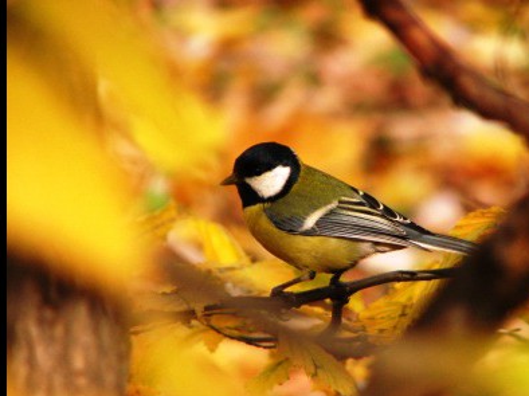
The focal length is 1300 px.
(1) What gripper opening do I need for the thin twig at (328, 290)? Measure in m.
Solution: 0.005 metres
